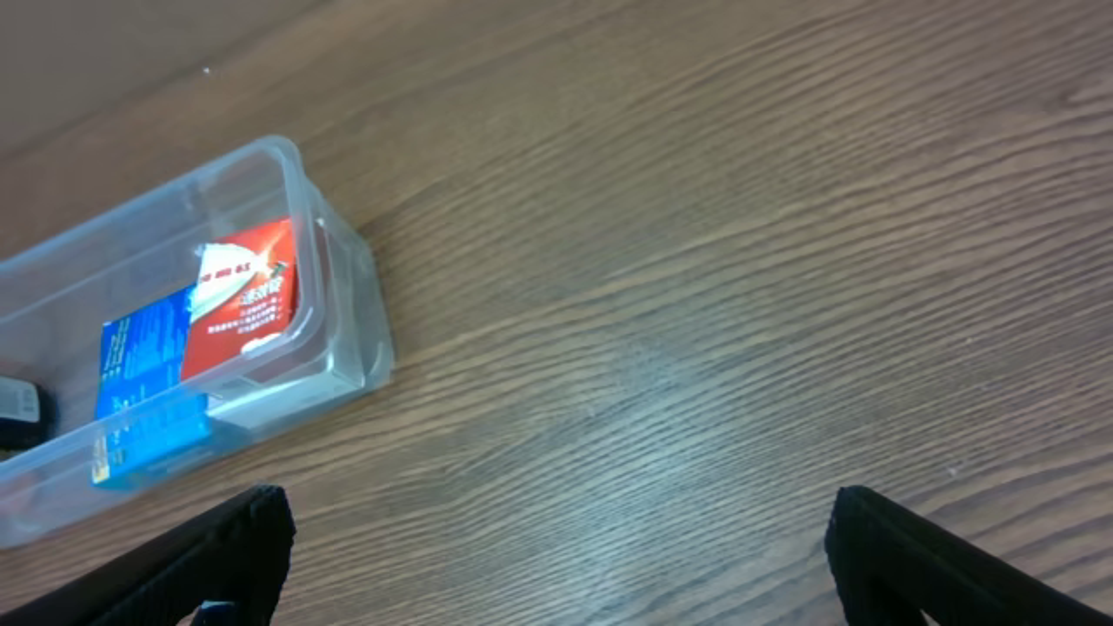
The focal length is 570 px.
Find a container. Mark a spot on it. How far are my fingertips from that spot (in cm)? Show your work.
Where the fingertips would meet: at (550, 518), depth: about 9.5 cm
Container: at (122, 261), depth: about 34.7 cm
Forward = object depth - fingertip depth = 34.7 - 9.5 = 25.2 cm
Right of the fingertips: about -26.6 cm
Down from the fingertips: about -6.5 cm
Straight-line distance = sqrt(forward^2 + right^2 + down^2) = sqrt(25.2^2 + (-26.6)^2 + (-6.5)^2) = 37.2 cm
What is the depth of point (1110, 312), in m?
0.260
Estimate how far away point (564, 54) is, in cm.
41.2
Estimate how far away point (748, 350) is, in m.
0.296
